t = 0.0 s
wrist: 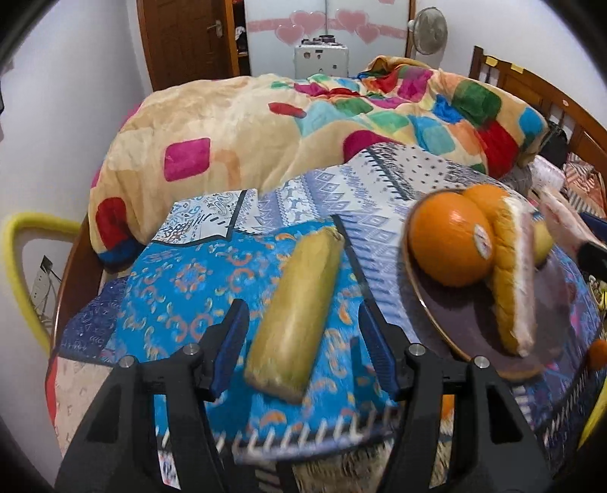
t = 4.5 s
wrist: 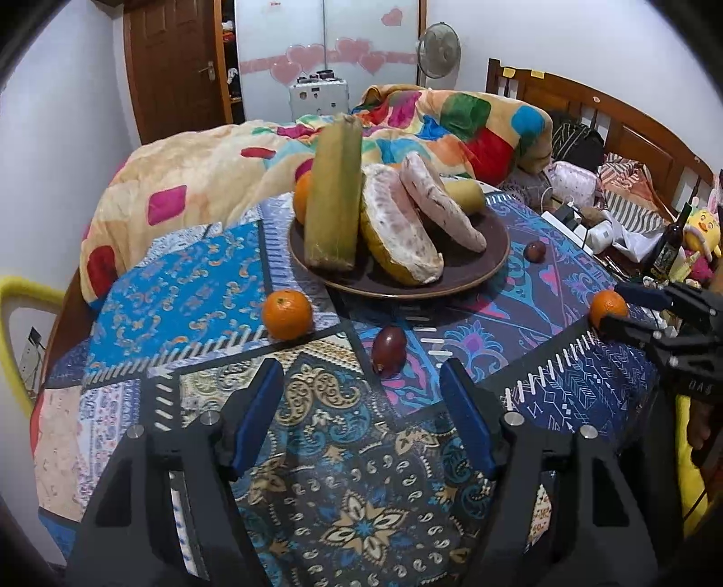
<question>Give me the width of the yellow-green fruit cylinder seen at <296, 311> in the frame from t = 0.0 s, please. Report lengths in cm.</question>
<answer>3.6 cm</answer>
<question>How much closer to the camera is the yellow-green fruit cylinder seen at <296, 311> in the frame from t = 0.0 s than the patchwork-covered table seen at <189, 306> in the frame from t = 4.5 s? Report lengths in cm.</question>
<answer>7.8 cm</answer>
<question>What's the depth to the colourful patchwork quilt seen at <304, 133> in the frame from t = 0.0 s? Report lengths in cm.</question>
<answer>37.8 cm</answer>
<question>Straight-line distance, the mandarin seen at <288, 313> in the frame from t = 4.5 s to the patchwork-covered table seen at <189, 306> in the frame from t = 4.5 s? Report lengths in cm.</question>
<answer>10.7 cm</answer>
